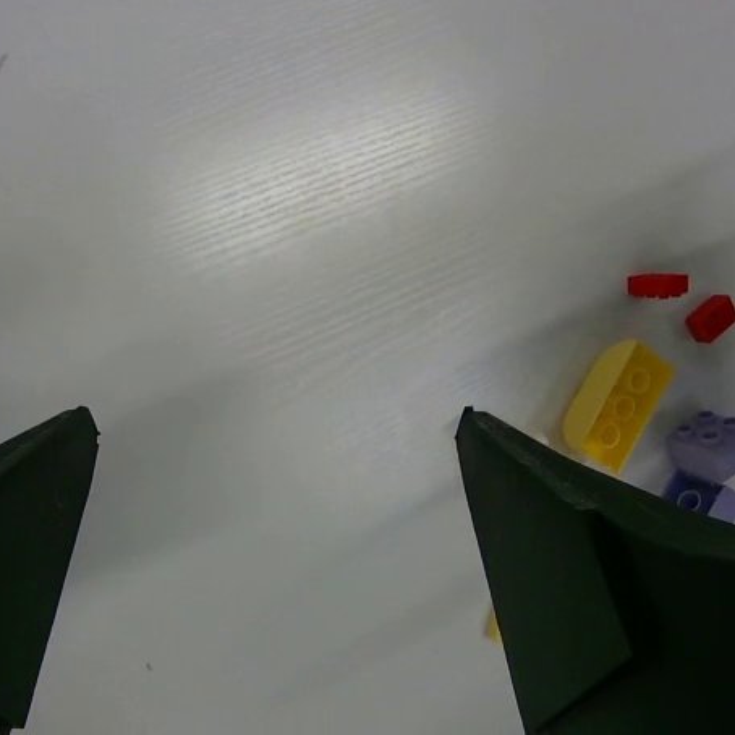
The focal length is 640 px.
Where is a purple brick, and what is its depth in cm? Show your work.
Pixel: (711, 447)
Edges: (695, 416), (734, 474)
Size in the image = sqrt((734 - 695)^2 + (474 - 416)^2) = 70 px
Physical size: about 3.7 cm
Distance from the camera = focal length * physical size / size in the image = 640 * 3.7 / 70 = 33.8 cm
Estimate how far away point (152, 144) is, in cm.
25.9
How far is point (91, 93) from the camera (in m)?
0.250
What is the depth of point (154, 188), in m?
0.261
